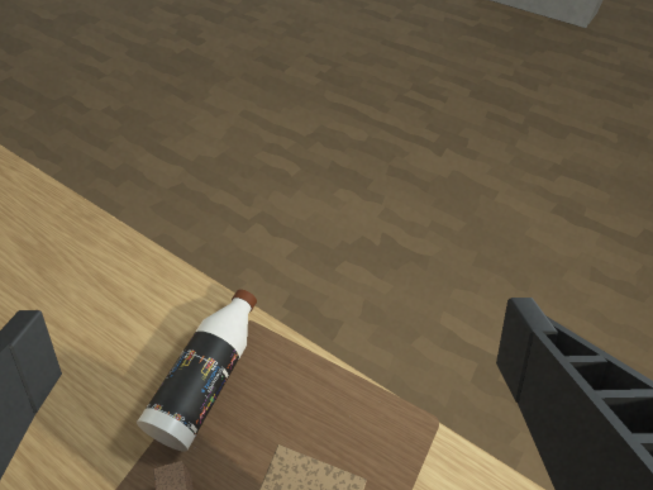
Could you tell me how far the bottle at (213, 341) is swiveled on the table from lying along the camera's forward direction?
19°.

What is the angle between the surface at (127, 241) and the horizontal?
0°.

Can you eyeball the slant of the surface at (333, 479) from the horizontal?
0°.

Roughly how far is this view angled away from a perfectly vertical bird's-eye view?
41°.

